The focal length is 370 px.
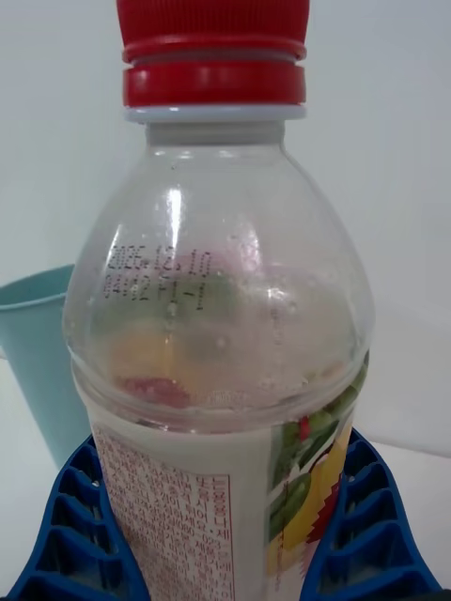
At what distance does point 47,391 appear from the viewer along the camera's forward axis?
37.2cm

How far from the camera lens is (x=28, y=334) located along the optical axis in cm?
34.7

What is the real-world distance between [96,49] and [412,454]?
523 mm

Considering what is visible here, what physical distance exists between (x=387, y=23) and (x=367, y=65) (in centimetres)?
2.6

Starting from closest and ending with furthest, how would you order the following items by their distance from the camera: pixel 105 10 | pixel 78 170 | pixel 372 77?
1. pixel 372 77
2. pixel 105 10
3. pixel 78 170

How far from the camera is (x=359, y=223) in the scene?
31.8 centimetres

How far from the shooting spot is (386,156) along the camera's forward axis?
289mm

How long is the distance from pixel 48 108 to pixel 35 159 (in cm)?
7.4

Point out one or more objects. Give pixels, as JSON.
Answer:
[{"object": "bottle", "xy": [221, 376]}]

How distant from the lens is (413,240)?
30.2 centimetres

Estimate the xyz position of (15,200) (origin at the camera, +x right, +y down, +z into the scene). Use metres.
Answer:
(-0.307, -0.153, 0.545)

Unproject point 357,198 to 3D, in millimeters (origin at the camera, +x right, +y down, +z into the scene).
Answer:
(115, -89, 311)

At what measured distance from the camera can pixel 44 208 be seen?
0.518m

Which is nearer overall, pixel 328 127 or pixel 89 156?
pixel 328 127

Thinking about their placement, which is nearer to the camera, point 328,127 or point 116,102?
point 328,127

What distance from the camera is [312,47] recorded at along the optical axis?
28.5cm

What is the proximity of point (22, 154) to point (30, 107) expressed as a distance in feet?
0.219

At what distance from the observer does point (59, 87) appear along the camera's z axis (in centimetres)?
42.3
